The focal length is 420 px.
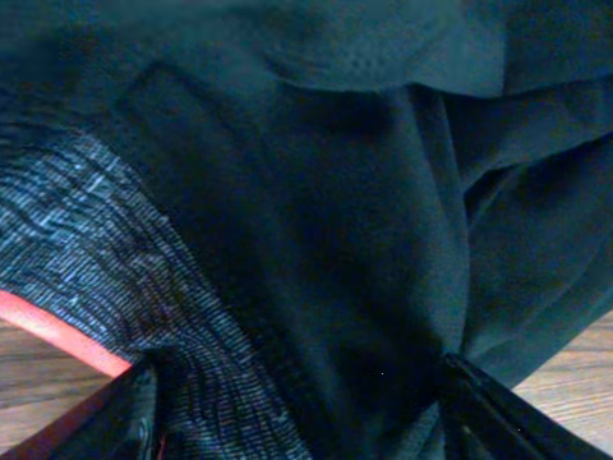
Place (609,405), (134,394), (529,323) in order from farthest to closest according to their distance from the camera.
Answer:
1. (609,405)
2. (529,323)
3. (134,394)

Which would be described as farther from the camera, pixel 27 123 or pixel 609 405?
pixel 609 405

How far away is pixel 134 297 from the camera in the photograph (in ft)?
0.324

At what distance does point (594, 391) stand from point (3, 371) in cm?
25.8

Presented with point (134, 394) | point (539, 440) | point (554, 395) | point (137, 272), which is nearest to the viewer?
point (539, 440)

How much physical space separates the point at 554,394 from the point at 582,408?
0.029 m

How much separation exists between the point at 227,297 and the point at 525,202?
0.137 m

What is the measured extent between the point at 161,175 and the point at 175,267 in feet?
0.074

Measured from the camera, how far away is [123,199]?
0.315ft

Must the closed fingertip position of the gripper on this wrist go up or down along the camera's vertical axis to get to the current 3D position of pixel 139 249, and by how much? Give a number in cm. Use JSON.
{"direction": "up", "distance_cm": 2.9}

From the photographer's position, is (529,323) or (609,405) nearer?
(529,323)

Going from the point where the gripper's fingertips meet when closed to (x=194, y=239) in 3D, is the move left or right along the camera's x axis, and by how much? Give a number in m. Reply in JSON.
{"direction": "left", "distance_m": 0.027}

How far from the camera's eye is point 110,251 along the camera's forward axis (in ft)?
0.314

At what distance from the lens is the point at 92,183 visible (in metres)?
0.093

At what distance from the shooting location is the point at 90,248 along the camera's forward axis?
3.69 inches

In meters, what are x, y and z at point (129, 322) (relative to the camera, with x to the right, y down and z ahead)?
(-0.042, 0.022, 0.099)

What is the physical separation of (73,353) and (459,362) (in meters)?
0.086

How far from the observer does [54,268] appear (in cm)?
9.1

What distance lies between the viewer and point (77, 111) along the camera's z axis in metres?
0.091

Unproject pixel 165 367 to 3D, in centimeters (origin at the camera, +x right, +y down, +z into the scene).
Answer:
(-3.5, 3.4, 10.1)

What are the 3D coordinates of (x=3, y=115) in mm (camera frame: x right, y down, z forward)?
(-62, -23, 84)

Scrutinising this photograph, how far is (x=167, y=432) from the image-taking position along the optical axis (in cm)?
10.0

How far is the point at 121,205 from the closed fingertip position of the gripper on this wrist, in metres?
0.058

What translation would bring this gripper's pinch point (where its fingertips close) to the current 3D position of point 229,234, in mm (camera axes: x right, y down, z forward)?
(-19, -33, 11)

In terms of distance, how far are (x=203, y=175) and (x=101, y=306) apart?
39 mm

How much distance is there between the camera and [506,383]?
0.174 meters

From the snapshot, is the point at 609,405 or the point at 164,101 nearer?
the point at 164,101
